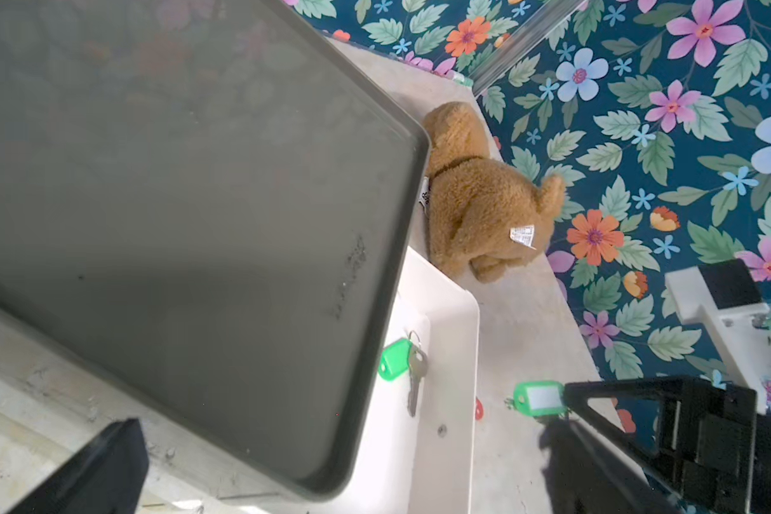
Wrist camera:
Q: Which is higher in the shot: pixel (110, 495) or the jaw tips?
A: the jaw tips
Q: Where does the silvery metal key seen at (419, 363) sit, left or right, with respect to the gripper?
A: right
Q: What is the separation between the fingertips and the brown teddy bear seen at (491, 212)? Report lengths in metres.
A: 0.429 metres
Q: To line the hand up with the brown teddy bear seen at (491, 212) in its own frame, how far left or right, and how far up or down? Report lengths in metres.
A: 0.162 metres to the right, then 0.144 metres down
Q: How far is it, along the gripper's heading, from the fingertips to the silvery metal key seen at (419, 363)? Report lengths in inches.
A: 10.9 inches
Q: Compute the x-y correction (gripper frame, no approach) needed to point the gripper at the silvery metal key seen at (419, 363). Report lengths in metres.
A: 0.075 metres to the right, then 0.272 metres down
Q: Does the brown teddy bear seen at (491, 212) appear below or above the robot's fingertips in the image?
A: above
